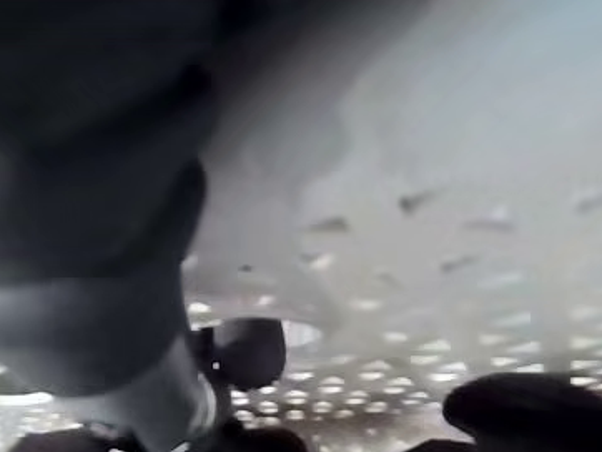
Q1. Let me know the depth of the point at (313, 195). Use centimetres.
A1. 7.9cm

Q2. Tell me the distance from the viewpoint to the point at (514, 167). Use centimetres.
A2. 6.7cm

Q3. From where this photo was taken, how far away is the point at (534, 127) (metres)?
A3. 0.062m

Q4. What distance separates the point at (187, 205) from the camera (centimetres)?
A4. 6.3cm

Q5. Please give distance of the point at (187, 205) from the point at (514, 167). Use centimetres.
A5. 4.3cm

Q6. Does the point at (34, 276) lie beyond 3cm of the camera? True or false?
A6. True

